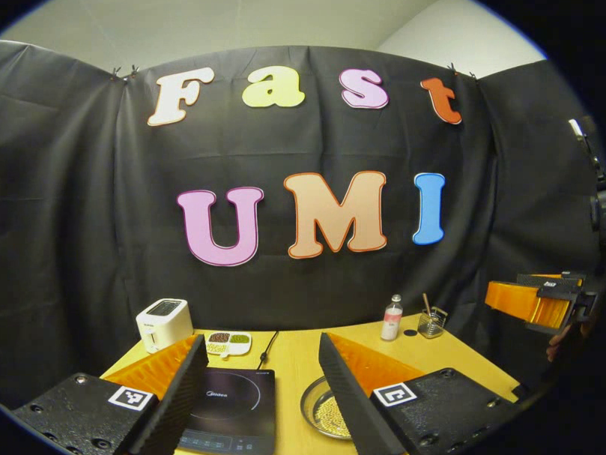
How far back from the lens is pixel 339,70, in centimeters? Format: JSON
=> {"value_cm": 75.9}
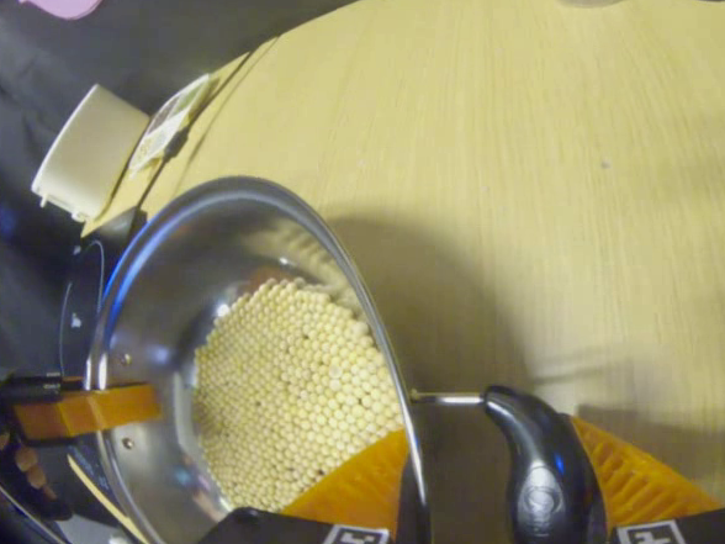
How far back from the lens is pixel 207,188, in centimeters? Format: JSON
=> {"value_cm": 21.5}
